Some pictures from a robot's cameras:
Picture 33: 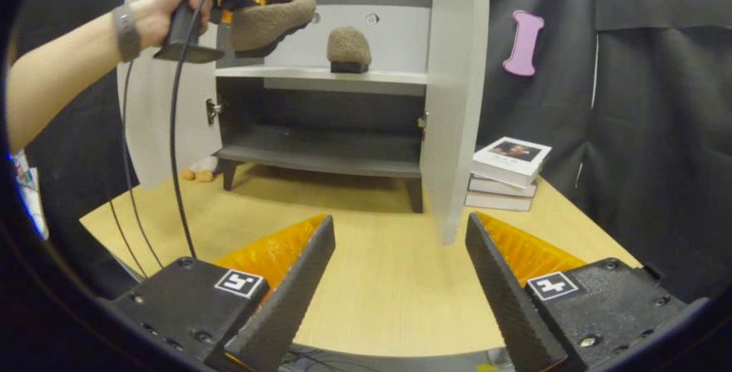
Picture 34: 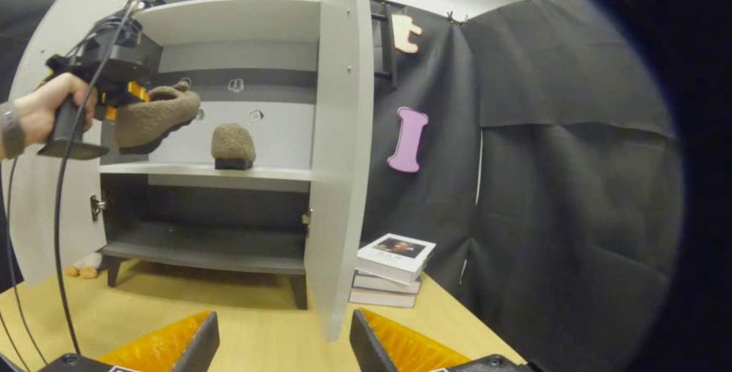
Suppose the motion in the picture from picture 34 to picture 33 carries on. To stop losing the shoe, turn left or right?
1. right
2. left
1. right
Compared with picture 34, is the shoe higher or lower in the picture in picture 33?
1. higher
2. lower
1. higher
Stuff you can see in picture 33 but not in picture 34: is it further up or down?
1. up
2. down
2. down
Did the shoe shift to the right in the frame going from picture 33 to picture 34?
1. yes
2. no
2. no
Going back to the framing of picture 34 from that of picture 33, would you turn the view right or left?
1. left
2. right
2. right
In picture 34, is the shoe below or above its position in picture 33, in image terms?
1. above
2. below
2. below
